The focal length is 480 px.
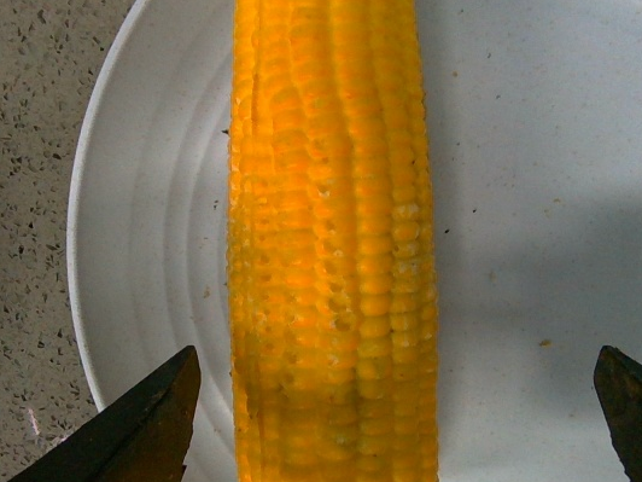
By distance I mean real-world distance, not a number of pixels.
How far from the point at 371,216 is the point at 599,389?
62 mm

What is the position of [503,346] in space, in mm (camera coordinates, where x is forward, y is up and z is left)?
(133, -30, -52)

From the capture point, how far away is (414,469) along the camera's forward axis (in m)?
0.100

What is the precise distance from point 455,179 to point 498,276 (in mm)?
29

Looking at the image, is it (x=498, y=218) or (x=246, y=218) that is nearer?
(x=246, y=218)

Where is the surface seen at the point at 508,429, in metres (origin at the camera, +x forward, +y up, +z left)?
(0.134, -0.054, -0.054)

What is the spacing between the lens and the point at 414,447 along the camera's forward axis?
0.326ft

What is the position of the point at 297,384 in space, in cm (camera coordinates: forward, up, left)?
(9.4, -2.8, 0.5)

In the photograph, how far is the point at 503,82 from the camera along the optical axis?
126 mm

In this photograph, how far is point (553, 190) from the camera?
0.413 ft

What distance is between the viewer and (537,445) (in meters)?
0.133

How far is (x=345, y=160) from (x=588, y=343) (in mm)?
89

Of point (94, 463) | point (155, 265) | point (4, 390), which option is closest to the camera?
point (94, 463)

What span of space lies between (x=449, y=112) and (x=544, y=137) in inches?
1.03

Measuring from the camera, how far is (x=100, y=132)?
125 millimetres

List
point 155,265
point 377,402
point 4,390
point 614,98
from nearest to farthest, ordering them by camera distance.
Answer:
1. point 377,402
2. point 614,98
3. point 155,265
4. point 4,390

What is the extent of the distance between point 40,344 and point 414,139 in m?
0.149

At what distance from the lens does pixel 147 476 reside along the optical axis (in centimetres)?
8.1

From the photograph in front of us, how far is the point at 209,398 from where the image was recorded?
0.483ft

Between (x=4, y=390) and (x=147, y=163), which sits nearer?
(x=147, y=163)

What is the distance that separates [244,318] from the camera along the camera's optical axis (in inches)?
3.92

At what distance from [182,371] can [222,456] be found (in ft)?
0.220

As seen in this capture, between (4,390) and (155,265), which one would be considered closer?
(155,265)
